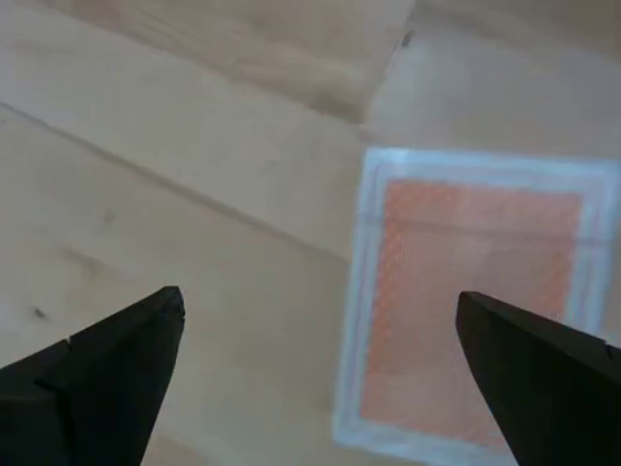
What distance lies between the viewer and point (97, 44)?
161 millimetres

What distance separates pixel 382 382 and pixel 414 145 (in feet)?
0.26

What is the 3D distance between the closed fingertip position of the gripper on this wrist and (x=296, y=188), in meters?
0.05

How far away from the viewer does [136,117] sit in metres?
0.16

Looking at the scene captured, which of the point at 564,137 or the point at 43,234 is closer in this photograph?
the point at 564,137

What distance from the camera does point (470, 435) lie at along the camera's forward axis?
141 millimetres

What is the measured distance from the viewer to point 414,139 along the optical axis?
140 millimetres

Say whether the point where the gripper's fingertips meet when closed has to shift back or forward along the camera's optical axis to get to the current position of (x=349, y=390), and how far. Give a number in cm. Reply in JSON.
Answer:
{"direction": "forward", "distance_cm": 3.9}

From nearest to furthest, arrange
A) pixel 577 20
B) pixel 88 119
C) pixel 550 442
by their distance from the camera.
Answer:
pixel 550 442, pixel 577 20, pixel 88 119

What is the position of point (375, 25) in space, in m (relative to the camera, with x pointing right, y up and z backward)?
(0.021, 0.068, -0.141)

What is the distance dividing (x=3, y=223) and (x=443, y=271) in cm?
18.1

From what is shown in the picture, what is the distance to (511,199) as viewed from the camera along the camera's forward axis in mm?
136

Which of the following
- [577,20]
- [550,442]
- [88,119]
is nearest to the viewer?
[550,442]

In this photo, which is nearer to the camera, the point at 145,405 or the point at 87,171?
the point at 145,405

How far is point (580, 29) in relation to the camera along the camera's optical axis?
5.11 inches

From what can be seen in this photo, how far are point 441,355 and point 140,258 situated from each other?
0.381 ft

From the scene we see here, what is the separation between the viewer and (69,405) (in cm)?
5.8

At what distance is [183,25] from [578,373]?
158 millimetres

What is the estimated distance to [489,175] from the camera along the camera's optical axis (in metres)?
0.14

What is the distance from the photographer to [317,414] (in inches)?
5.95

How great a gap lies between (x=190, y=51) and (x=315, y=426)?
145mm

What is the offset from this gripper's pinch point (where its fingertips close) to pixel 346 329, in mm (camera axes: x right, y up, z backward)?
(9, -15, -38)

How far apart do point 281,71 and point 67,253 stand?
4.46 inches

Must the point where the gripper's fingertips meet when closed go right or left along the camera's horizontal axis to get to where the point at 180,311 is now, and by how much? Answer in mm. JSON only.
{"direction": "left", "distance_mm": 36}

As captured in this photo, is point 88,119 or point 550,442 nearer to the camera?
point 550,442

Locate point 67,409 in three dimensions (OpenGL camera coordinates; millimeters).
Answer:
(-35, -25, -58)

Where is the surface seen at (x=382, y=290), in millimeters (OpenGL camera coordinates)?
(24, -19, -145)
